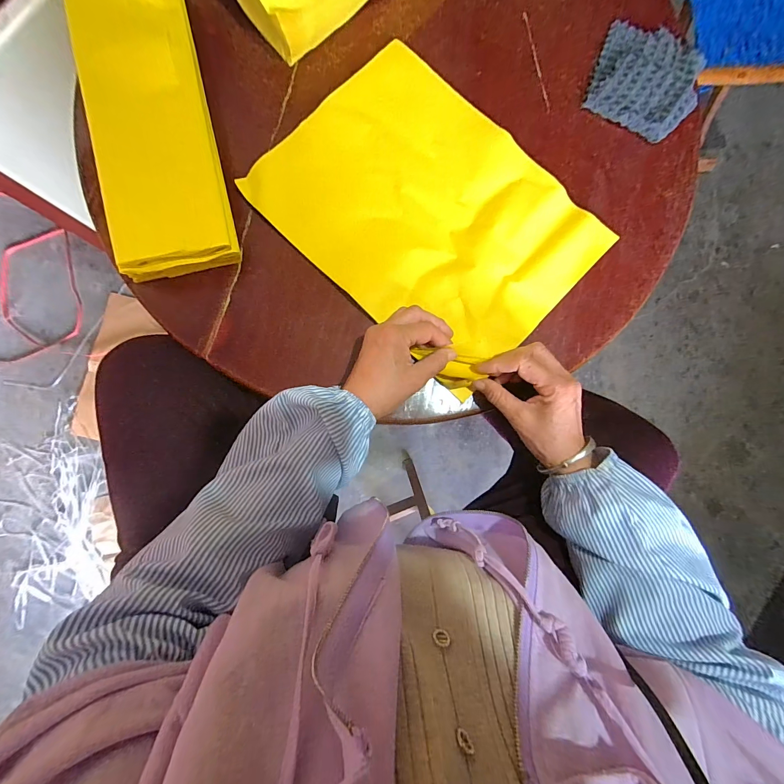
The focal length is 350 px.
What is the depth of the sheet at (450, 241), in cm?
39.6
